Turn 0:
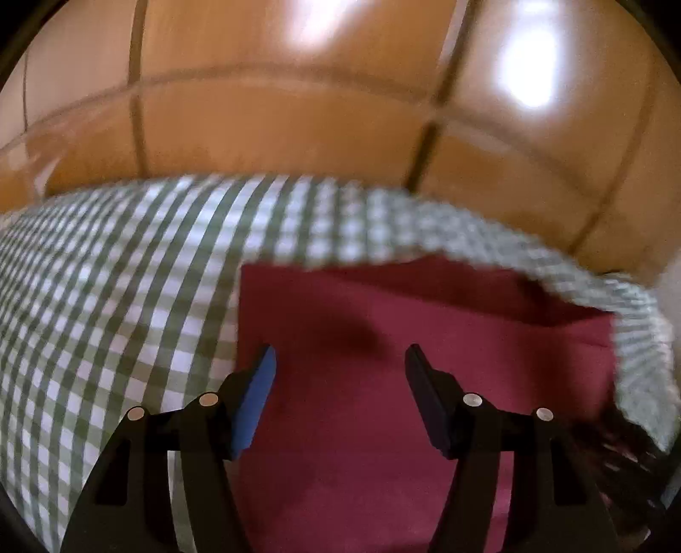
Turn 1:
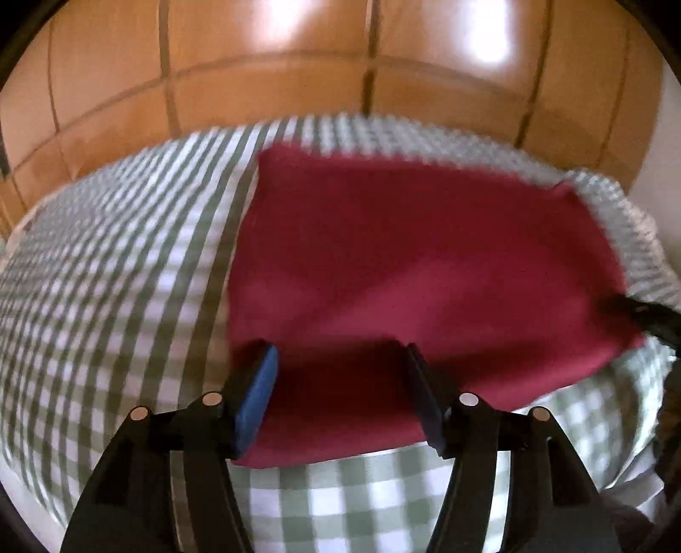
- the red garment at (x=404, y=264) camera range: 13 centimeters
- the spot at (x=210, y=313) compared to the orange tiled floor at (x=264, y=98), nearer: the spot at (x=210, y=313)
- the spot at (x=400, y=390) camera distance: 10 centimeters
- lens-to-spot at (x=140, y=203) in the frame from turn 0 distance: 21 centimeters
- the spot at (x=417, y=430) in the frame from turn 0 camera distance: 12 centimeters
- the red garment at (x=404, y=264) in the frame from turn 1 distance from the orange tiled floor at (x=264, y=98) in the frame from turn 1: 39 centimeters
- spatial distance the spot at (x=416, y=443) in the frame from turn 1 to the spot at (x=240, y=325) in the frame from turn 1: 9 centimeters
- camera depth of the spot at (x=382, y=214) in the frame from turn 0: 23 centimeters
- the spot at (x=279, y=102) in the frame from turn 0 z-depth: 19 centimeters
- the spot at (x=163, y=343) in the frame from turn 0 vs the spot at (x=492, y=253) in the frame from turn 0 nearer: the spot at (x=163, y=343) in the frame from turn 0
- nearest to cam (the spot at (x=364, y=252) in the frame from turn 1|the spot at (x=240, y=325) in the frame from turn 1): the spot at (x=240, y=325) in the frame from turn 1
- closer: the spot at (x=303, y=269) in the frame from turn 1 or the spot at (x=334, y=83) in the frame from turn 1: the spot at (x=303, y=269) in the frame from turn 1
